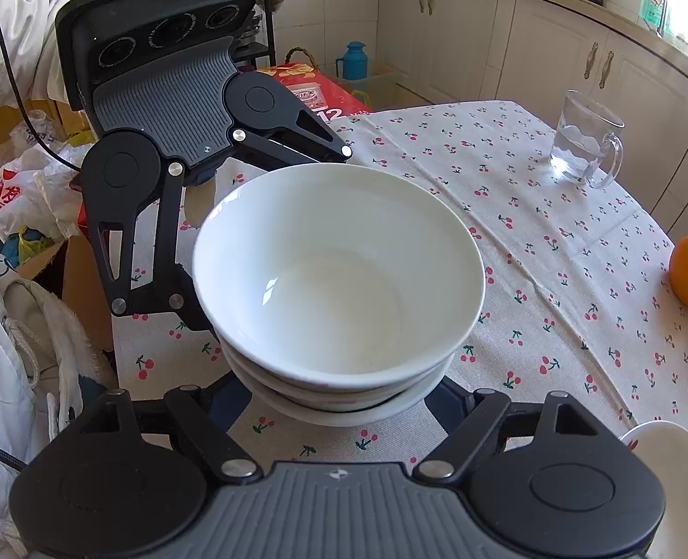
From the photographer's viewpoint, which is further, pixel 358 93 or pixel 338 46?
pixel 338 46

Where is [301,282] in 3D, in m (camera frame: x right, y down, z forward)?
(-0.019, 0.001, 0.144)

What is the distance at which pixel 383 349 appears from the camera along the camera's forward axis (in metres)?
0.13

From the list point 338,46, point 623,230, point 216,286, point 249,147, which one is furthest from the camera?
point 338,46

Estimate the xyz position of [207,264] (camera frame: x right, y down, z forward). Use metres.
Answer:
(-0.046, -0.005, 0.107)

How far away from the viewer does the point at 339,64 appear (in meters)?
1.43

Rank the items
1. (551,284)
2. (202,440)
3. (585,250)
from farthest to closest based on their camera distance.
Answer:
(585,250) > (551,284) > (202,440)

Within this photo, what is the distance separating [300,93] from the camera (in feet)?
1.59

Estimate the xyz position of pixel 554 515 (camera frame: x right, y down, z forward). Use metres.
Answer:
(0.036, 0.039, 0.037)

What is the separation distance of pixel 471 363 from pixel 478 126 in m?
0.33

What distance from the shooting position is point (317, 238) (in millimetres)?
150

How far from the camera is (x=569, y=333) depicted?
0.21 meters

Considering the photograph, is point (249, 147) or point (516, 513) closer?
point (516, 513)

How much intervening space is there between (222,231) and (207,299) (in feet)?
0.12

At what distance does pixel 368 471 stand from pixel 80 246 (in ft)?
2.44

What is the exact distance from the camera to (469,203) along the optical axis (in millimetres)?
283

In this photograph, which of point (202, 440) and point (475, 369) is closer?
point (202, 440)

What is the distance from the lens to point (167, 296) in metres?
0.14

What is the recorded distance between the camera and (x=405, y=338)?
128mm

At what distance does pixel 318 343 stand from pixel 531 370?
14.9 cm

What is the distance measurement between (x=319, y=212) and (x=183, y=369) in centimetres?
12.7

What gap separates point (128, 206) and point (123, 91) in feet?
0.20

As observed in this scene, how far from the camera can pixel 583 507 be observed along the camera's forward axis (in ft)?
0.12
